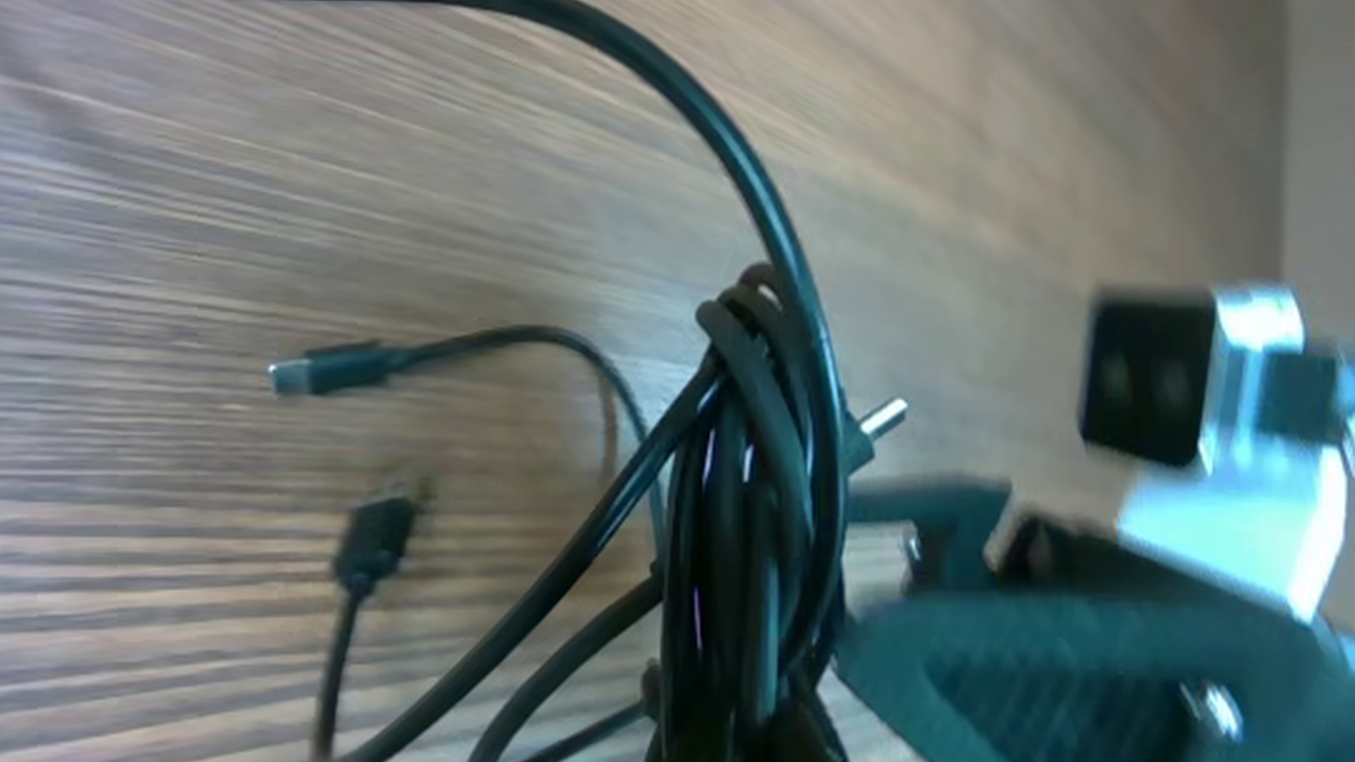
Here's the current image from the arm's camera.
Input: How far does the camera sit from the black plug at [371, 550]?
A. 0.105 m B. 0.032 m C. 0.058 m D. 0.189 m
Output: D
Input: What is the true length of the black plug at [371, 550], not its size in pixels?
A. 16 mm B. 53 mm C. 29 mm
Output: C
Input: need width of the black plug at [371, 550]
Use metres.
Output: 0.013 m
